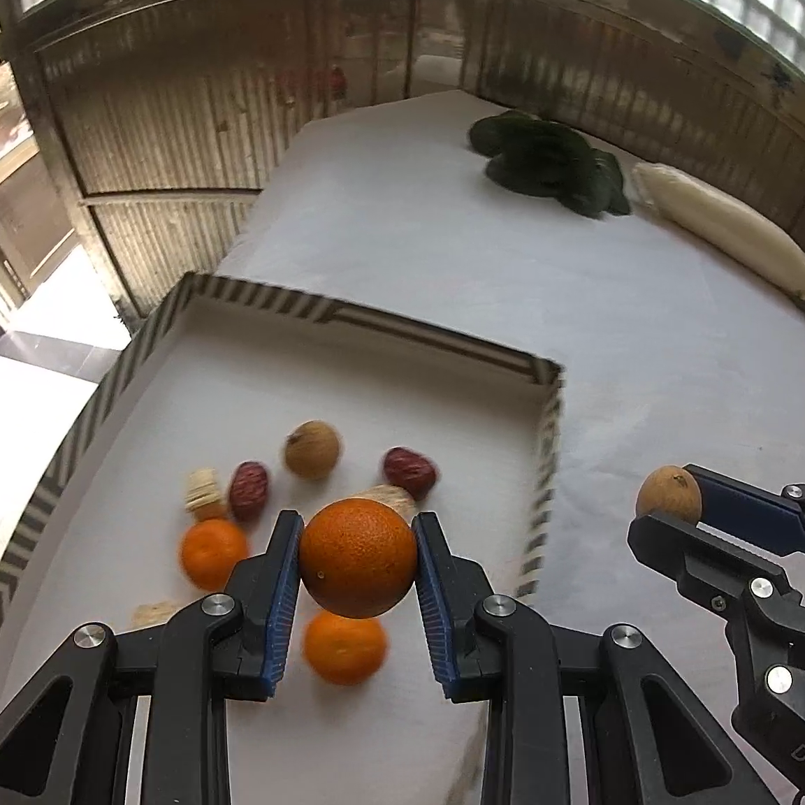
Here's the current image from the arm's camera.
Q1. Dragging both straight at the camera, does the orange at (354, 548) reach it after the brown fruit at (312, 451)?
A1. no

Q2. If I tell someone to run a cable straight from the camera to one object, which needs less cable, the orange at (354, 548) or the brown fruit at (312, 451)?
A2. the orange

